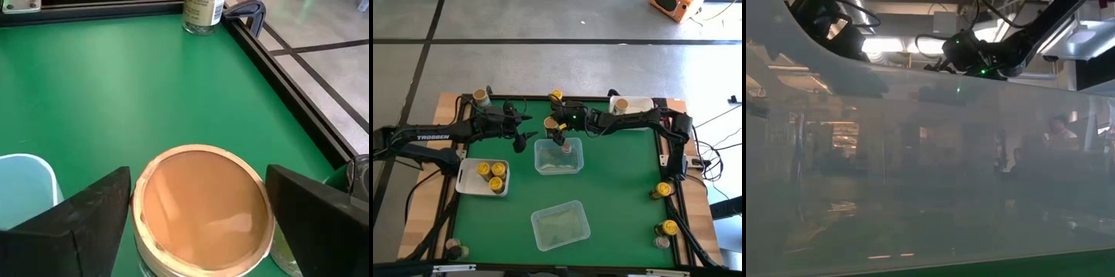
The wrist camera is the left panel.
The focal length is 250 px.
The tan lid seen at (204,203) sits 0.01 m from the gripper's fingertips.
